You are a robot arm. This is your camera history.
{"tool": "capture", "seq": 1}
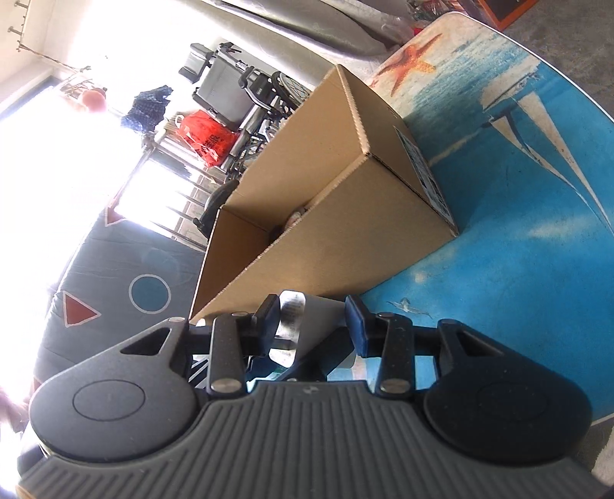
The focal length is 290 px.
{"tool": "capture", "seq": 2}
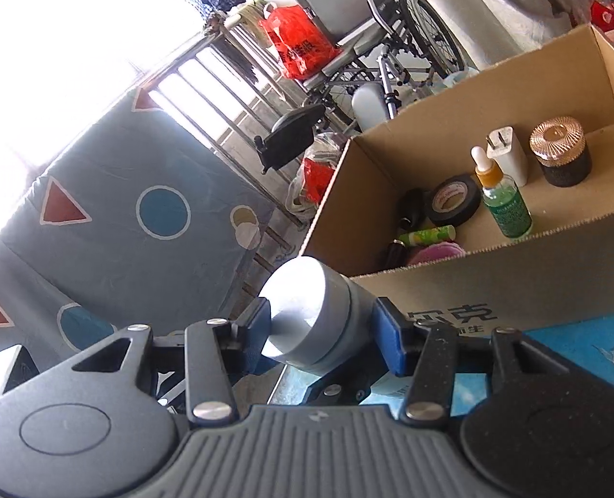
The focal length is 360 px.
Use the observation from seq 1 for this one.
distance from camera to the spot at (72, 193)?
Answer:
1.433 m
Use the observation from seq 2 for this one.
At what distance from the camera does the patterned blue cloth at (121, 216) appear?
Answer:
1.238 m
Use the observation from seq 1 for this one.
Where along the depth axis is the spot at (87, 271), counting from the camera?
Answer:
1.123 m
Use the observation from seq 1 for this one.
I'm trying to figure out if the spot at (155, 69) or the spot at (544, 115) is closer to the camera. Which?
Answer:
the spot at (544, 115)
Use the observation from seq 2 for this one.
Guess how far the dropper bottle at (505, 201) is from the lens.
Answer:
0.270 m
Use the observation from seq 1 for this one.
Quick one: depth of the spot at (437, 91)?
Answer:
0.322 m
